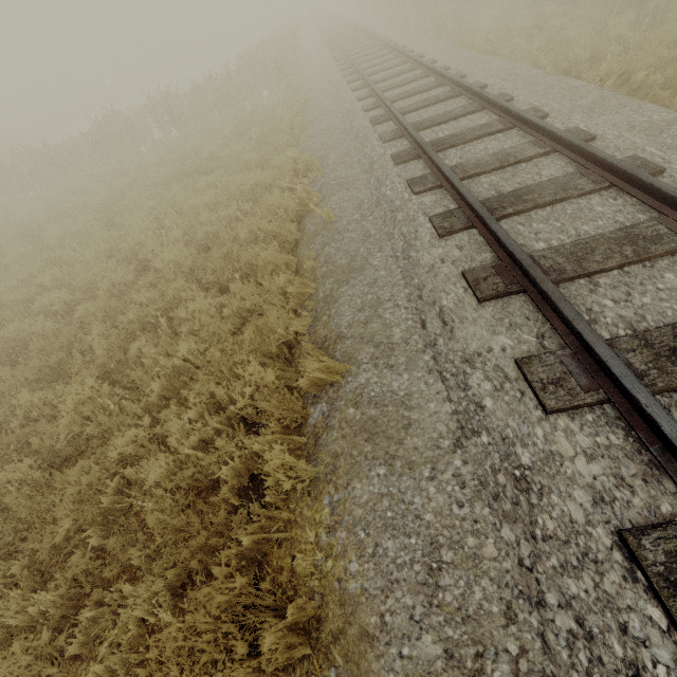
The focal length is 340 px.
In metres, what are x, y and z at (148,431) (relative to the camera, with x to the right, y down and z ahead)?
(-2.09, 1.02, 3.73)

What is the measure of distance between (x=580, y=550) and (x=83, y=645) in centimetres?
373

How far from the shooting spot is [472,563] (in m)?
2.06

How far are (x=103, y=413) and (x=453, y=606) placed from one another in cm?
411

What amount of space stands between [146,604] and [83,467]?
2.06 meters

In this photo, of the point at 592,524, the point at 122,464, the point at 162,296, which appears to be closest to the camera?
the point at 592,524

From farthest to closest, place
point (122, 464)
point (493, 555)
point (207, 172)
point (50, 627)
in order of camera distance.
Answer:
point (207, 172), point (122, 464), point (50, 627), point (493, 555)

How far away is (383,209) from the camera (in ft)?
16.8

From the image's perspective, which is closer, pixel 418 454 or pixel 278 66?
pixel 418 454

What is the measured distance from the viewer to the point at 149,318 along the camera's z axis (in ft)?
18.2

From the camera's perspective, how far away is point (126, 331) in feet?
17.9

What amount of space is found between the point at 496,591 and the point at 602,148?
5.32m

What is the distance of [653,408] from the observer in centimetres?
200

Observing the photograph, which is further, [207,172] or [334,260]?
[207,172]

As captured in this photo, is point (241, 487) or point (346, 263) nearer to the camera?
point (241, 487)

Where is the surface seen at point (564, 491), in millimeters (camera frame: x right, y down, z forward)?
(1367, 925, 2049)

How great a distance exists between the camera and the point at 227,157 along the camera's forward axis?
10.1 meters

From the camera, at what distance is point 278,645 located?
2.21 metres

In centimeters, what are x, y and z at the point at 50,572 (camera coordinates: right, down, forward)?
(-282, 229, 331)

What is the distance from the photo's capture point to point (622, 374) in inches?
85.9

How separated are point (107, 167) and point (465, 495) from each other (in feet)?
59.0

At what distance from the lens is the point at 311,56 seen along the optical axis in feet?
60.7

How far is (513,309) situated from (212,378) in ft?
10.5
